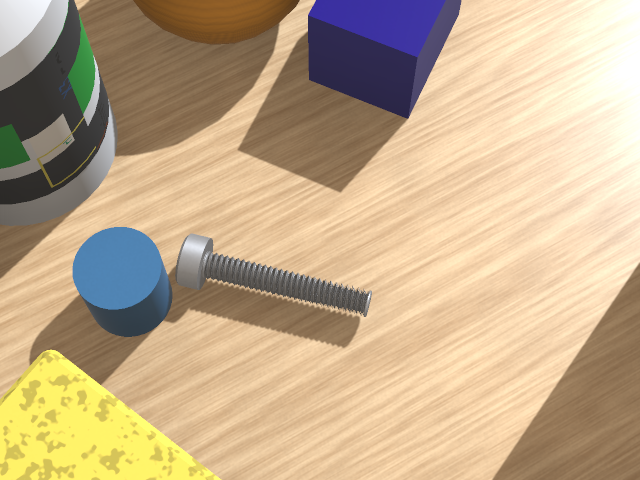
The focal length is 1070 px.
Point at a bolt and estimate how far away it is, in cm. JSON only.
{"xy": [261, 277], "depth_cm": 30.0}
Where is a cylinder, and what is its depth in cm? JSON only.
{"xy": [123, 281], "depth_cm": 28.6}
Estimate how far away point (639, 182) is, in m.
0.323
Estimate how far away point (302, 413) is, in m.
0.295
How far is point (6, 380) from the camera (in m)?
0.299
